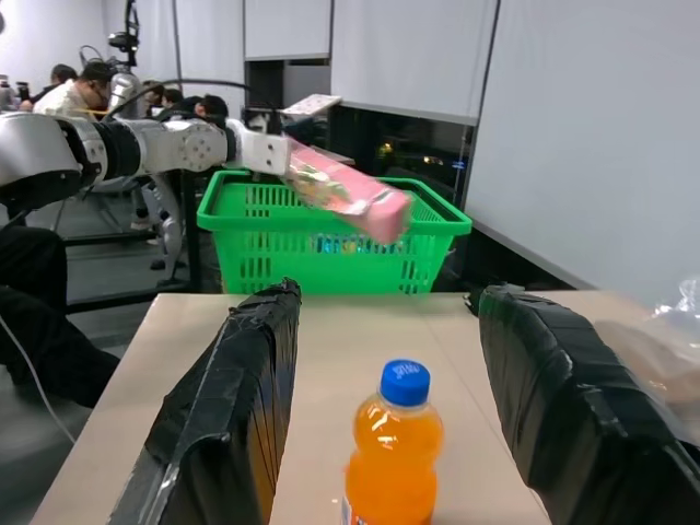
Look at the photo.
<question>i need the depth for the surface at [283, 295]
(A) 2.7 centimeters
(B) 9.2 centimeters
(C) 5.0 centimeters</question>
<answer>B</answer>
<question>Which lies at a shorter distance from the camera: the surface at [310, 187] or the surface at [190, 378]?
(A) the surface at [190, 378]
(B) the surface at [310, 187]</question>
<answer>A</answer>
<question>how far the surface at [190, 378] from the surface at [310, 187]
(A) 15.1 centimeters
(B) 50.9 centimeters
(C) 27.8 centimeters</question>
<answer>B</answer>
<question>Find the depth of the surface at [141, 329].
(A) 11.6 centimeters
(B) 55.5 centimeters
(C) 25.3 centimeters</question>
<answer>B</answer>
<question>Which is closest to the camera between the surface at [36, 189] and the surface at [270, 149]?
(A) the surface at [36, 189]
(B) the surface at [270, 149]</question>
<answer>A</answer>
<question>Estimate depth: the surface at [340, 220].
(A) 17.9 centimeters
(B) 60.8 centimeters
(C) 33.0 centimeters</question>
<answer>B</answer>
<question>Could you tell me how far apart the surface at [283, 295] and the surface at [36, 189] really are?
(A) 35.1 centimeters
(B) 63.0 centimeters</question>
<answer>A</answer>
